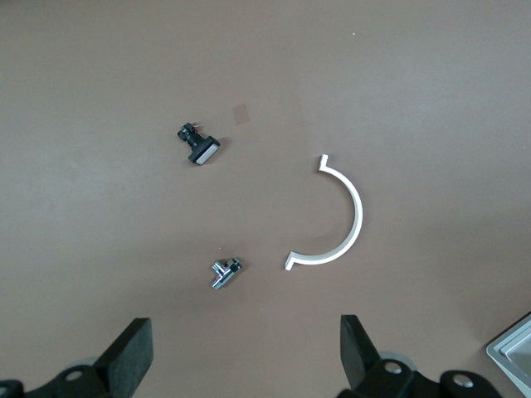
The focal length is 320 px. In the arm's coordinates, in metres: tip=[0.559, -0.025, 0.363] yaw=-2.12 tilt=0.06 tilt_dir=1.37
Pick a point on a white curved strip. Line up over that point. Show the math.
White curved strip: at (301, 259)
Where the gripper would land: (274, 216)
Error right in the picture ~ 0.043 m
Error up in the picture ~ -0.069 m
Picture right, in the arm's axes = (cos(yaw), sin(yaw)) = (cos(-2.12), sin(-2.12)) = (-0.522, -0.853)
Picture up, in the arm's axes = (-sin(yaw), cos(yaw)) = (0.853, -0.522)
Move = error right * picture right + error up * picture up = 0.043 * (-0.522, -0.853) + (-0.069) * (0.853, -0.522) = (-0.081, -0.001) m
New position = tip + move = (0.559, -0.025) + (-0.081, -0.001) = (0.478, -0.026) m
Distance to move = sqrt((-0.081)**2 + (-0.001)**2) = 0.081 m
Lined up before moving (within 0.02 m)? 0.081 >= 0.02, so no
